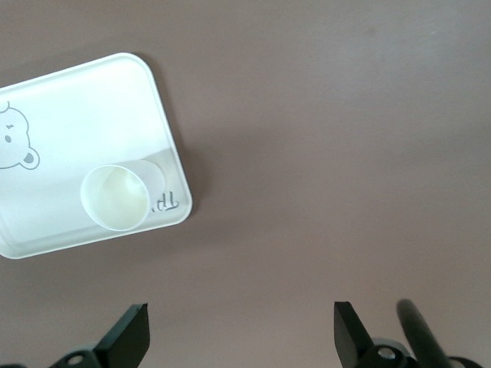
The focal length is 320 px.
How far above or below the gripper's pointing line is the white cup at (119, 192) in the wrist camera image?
The white cup at (119, 192) is 1.2 inches up.
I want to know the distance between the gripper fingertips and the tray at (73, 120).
The fingertips are 14.4 inches from the tray at (73, 120).
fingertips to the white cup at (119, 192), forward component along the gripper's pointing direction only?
Roughly 10.5 inches ahead of the tips.
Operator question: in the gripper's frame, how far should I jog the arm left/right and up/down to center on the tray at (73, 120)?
The in-plane displacement from the gripper axis to the tray at (73, 120) amounts to 9.0 inches left and 4.9 inches up.
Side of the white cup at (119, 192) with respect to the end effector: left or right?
That's left.
